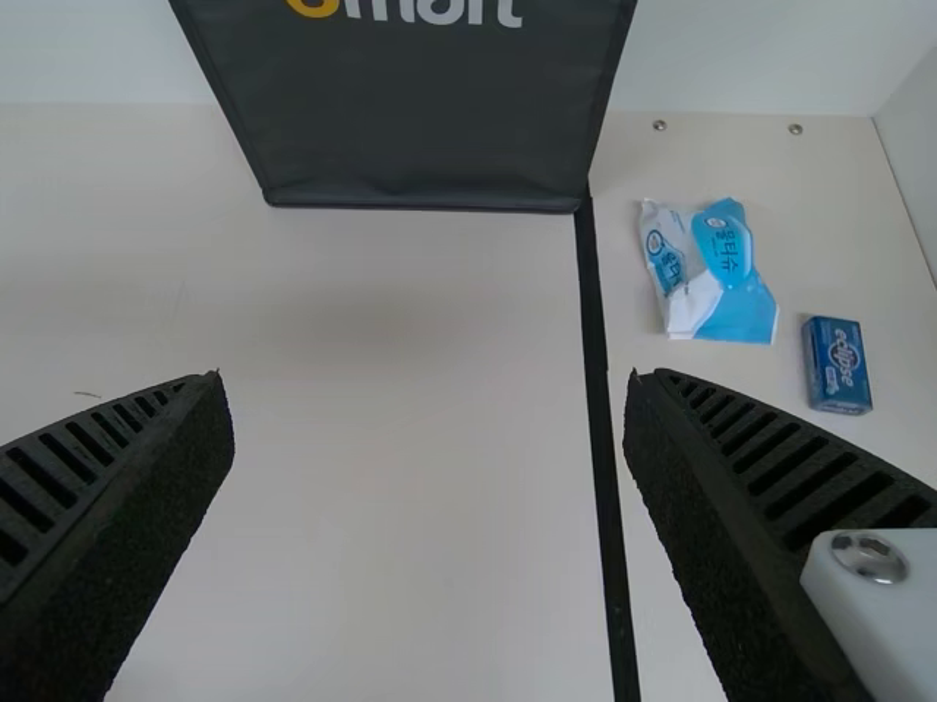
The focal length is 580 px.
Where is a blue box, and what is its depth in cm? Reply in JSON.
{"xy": [838, 372], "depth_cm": 45.2}
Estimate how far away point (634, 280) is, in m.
0.510
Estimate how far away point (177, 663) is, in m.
0.378
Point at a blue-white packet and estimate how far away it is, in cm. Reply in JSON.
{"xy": [713, 299], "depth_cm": 45.1}
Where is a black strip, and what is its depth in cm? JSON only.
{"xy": [612, 530], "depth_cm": 41.7}
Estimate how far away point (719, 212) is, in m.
0.482
